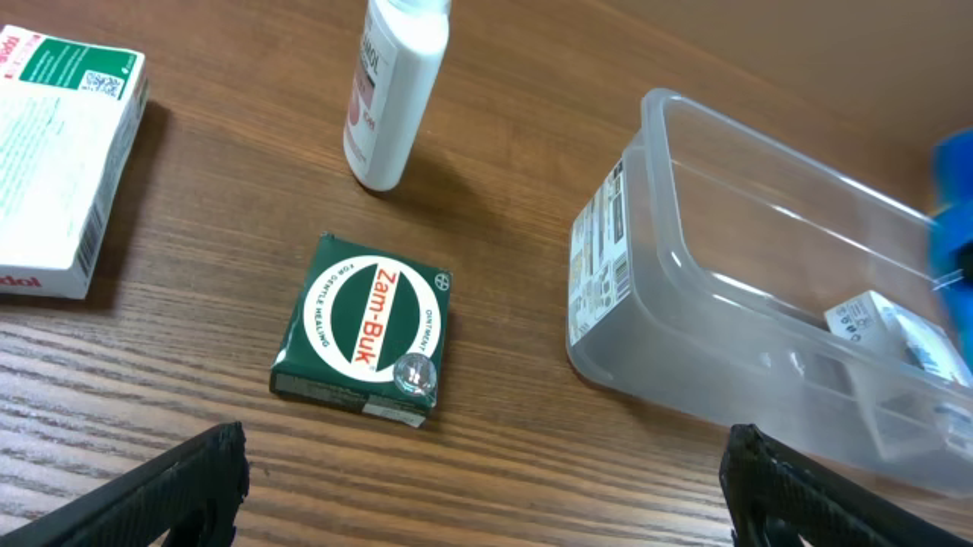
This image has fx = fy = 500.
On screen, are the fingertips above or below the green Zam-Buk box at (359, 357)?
below
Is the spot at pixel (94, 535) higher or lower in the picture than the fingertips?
lower
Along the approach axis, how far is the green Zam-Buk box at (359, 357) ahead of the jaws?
8.4 cm
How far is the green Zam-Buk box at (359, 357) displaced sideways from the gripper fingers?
left 4.8 cm
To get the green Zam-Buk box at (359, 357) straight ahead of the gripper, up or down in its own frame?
down
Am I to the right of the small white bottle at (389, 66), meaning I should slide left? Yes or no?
yes
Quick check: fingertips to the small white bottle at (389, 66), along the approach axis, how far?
15.4 cm
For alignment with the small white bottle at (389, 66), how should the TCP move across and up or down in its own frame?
left 4.1 cm, up 6.0 cm
